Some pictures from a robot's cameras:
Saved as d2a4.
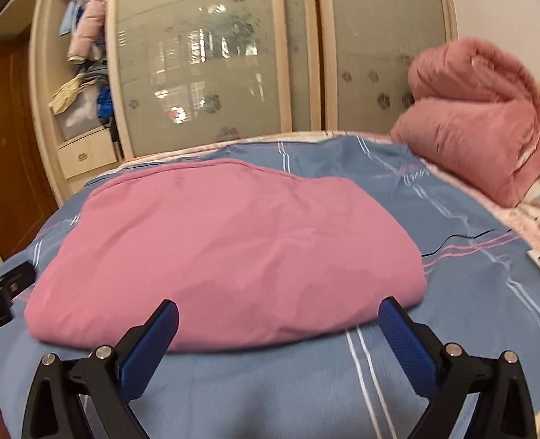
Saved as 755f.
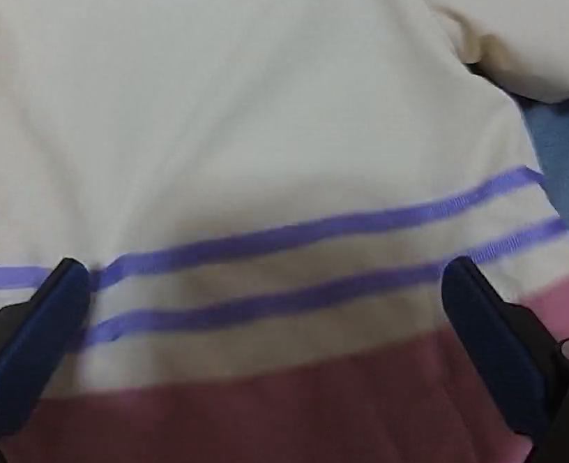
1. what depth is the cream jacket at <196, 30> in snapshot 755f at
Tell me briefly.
It's roughly 136 millimetres from the lens.
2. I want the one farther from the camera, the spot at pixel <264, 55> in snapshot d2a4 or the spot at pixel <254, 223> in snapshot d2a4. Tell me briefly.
My answer is the spot at pixel <264, 55> in snapshot d2a4.
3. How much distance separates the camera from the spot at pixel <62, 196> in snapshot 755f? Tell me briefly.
Its depth is about 116 millimetres.
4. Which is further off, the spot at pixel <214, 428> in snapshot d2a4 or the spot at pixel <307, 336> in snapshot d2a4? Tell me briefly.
The spot at pixel <307, 336> in snapshot d2a4 is the more distant one.
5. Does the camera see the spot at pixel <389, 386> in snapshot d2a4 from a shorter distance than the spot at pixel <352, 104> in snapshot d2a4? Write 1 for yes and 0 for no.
1
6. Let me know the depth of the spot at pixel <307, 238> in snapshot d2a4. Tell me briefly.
It's about 250 millimetres away.
